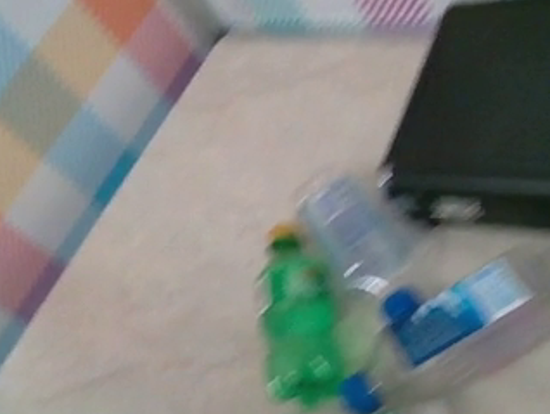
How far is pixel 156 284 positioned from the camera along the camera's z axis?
2.282ft

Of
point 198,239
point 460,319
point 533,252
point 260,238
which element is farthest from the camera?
point 198,239

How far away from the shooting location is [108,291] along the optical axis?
72.8 cm

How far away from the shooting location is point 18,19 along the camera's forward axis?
76.4 centimetres

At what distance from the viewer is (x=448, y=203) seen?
520mm

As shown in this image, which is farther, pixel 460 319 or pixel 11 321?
pixel 11 321

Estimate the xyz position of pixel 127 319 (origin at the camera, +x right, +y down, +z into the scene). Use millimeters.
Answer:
(-151, 115, 688)

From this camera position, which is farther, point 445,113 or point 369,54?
point 369,54

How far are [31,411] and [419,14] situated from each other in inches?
22.87

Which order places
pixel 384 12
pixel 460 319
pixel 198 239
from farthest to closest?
pixel 384 12 > pixel 198 239 > pixel 460 319

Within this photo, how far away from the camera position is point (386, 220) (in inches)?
22.13

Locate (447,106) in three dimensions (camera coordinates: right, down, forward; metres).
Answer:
(0.138, -0.080, 0.550)

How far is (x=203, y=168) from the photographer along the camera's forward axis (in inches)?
30.30

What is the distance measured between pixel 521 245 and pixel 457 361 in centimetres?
12.0

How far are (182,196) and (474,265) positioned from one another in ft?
1.150

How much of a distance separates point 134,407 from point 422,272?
0.953 feet

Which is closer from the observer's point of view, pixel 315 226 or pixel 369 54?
pixel 315 226

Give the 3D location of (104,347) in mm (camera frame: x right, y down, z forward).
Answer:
(-173, 143, 682)

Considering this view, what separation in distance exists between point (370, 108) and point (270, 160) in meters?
0.116

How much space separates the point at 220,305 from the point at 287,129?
21.2 cm

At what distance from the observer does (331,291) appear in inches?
21.64

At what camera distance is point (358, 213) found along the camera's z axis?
1.781ft

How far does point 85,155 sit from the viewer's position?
33.66 inches
